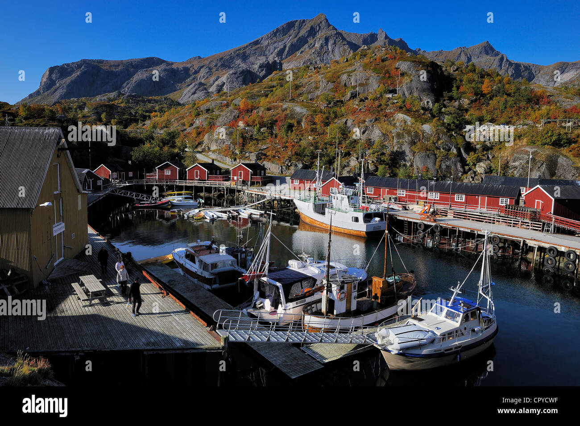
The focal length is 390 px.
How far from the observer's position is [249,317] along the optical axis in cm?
1878

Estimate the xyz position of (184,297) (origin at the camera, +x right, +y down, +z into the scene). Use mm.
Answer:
(-5708, 4531, 20922)

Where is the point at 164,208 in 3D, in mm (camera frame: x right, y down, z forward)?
(-19645, -663, 60750)

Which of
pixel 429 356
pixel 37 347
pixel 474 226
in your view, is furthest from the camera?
pixel 474 226

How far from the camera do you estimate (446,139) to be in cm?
7338

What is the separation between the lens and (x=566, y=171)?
61.4 metres

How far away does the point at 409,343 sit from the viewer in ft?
51.2

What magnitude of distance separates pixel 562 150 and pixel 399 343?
65.6 metres

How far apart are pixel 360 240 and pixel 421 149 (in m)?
37.7

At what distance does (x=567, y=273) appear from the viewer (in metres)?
29.8

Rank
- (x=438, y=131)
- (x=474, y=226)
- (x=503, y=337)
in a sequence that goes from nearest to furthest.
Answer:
(x=503, y=337) < (x=474, y=226) < (x=438, y=131)

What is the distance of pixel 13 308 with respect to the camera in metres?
14.7

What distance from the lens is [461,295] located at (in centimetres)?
2548

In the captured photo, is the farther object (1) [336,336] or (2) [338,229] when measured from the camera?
(2) [338,229]

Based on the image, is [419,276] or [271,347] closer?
[271,347]

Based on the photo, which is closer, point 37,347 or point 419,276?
point 37,347

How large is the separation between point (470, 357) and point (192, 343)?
482 inches

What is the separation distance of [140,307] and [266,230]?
31666mm

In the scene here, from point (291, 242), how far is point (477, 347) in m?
25.3

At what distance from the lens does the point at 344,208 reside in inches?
1844

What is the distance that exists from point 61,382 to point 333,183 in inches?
2065

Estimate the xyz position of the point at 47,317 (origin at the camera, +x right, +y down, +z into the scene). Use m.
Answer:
(-8.90, 3.84, 14.25)

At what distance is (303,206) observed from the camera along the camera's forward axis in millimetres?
52688
